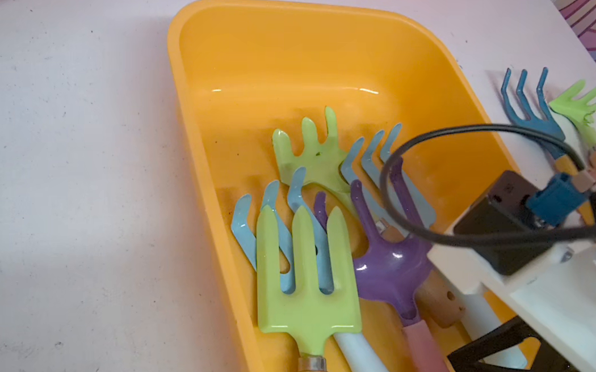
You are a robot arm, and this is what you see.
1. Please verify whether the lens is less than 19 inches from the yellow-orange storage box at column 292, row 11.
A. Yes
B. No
A. Yes
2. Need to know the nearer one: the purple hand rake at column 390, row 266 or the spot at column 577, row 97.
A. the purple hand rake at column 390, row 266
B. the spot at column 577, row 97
A. the purple hand rake at column 390, row 266
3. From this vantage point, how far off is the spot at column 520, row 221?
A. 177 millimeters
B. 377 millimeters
A. 177 millimeters
